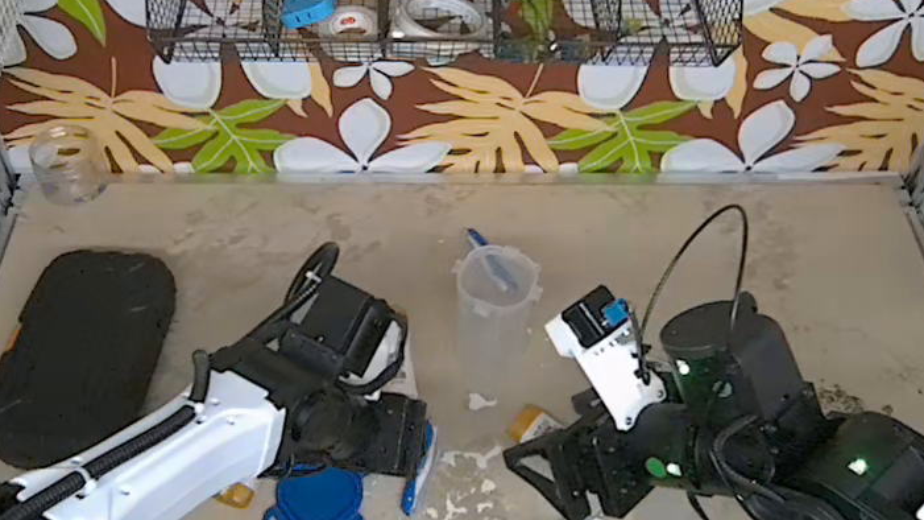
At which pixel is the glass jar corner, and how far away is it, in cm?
(71, 162), 124.7 cm
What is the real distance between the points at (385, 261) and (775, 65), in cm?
51.8
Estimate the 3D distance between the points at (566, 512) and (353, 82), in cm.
66.2
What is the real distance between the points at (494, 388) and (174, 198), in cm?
48.5
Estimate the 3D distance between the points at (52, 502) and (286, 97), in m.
0.781
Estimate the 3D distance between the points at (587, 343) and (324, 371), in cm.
19.0
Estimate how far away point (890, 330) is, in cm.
109.1
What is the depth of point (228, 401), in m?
0.610
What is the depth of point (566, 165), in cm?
126.4
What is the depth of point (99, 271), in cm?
106.0
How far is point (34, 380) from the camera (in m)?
0.971
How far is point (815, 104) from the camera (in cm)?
118.6
